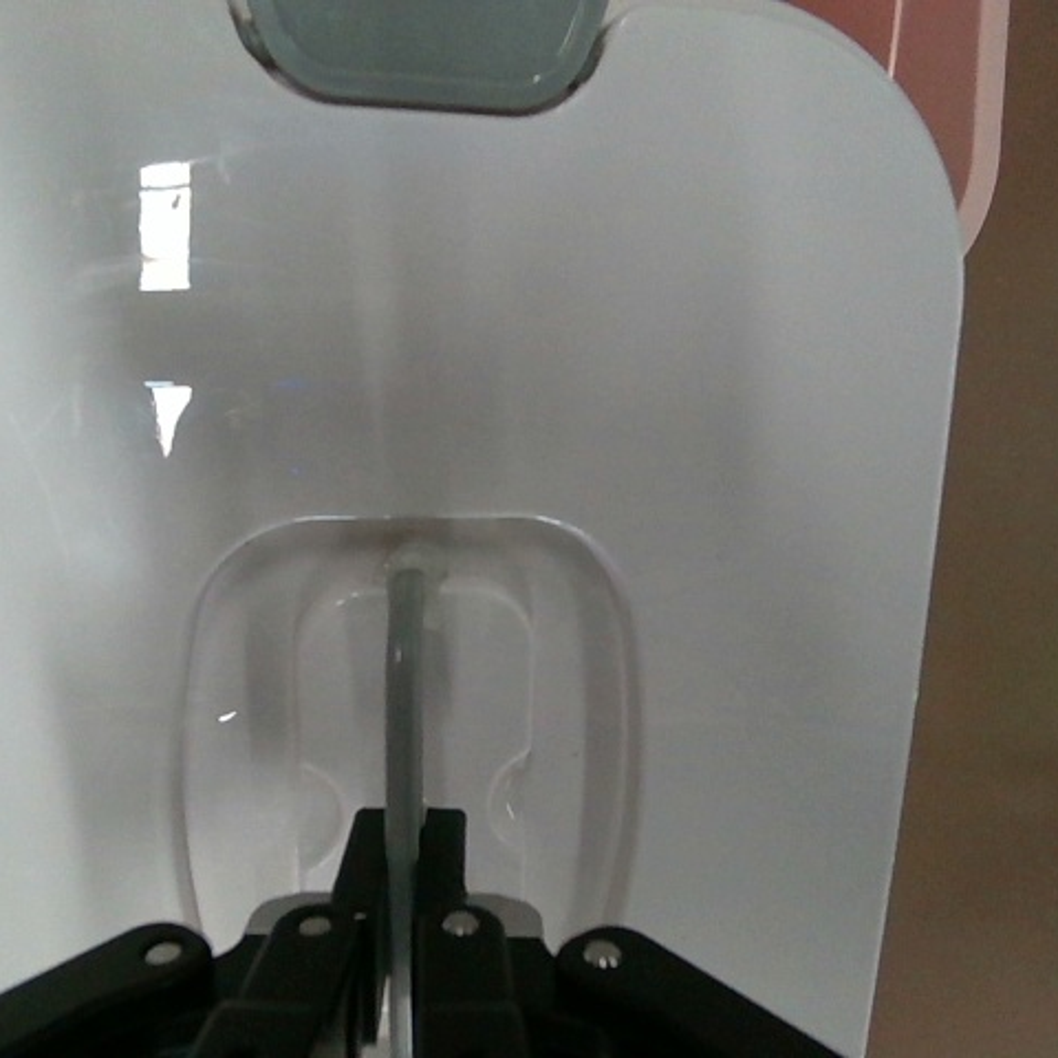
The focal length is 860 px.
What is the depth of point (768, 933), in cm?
21.0
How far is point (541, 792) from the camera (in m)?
0.199
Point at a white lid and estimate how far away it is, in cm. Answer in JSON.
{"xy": [38, 552], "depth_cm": 17.6}
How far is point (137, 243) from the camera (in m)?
0.166
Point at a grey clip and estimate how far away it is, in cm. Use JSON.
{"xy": [422, 51], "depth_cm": 16.8}
